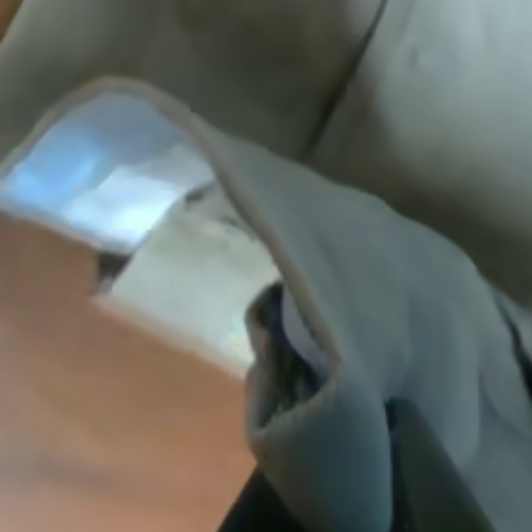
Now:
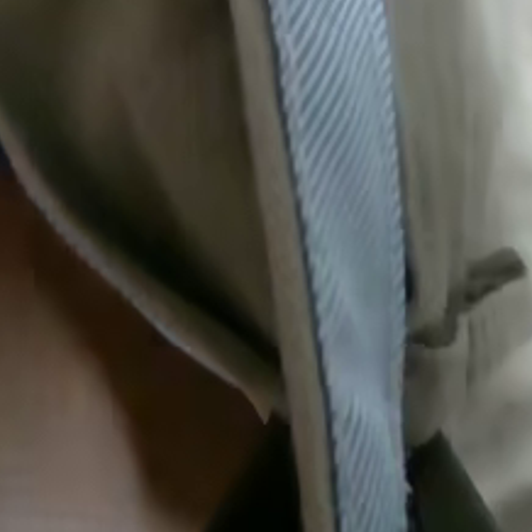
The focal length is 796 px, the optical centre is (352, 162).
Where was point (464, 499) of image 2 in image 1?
on the gripper
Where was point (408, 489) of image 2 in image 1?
on the gripper
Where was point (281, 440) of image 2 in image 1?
on the gripper
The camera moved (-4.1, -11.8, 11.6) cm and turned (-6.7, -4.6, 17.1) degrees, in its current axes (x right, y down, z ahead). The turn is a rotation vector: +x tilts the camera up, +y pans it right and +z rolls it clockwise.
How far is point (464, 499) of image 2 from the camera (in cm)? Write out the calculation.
Match in image 1: it moves with the camera, so can't triangulate
Depth: about 7.0 cm
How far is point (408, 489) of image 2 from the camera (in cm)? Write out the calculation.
Match in image 1: it moves with the camera, so can't triangulate
Depth: about 7.2 cm
